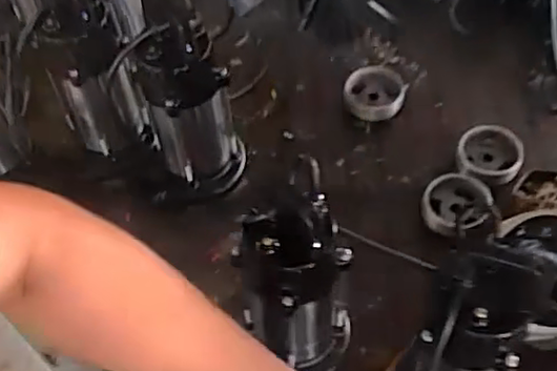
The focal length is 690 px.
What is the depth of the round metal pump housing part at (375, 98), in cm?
105.2
